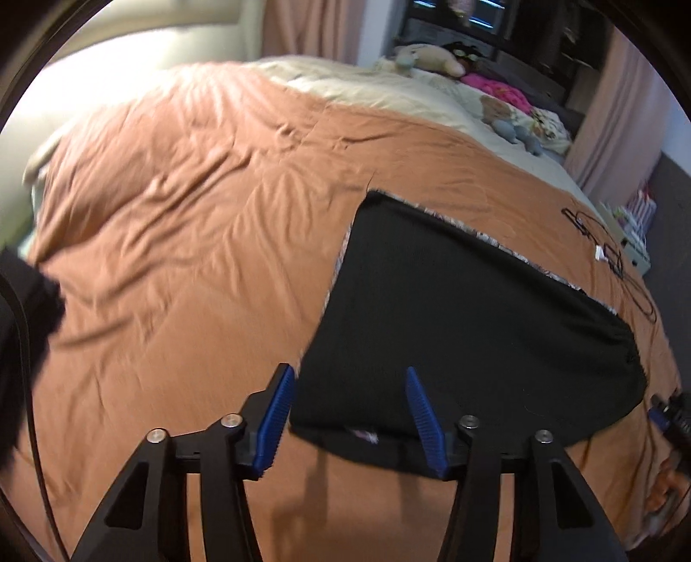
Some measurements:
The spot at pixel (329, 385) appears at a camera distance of 195mm.
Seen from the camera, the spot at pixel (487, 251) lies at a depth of 302mm.
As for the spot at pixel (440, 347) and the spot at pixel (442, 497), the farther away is the spot at pixel (440, 347).
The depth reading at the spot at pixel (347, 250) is 289mm.
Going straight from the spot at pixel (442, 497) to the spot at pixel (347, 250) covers 258mm.
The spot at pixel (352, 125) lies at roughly 543mm from the camera.
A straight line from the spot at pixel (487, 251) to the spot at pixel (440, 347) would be 160mm long.
